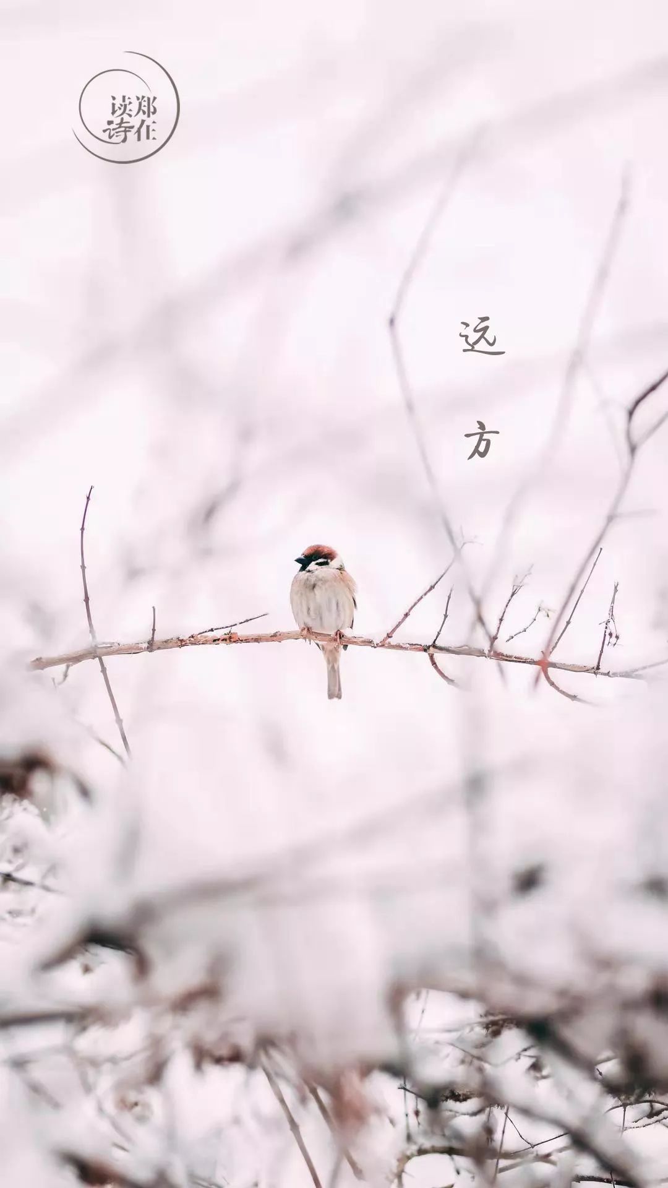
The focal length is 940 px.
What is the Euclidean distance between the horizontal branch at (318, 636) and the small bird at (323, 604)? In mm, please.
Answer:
64 mm.
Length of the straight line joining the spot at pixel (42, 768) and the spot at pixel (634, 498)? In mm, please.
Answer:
547 mm.
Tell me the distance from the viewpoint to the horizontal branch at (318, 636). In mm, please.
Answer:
795 mm.
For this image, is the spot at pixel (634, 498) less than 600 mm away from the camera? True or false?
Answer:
False.
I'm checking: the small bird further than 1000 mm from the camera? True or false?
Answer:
False.
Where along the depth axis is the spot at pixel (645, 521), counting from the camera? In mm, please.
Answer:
816 mm.
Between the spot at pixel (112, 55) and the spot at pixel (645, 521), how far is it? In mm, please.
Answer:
617 mm.
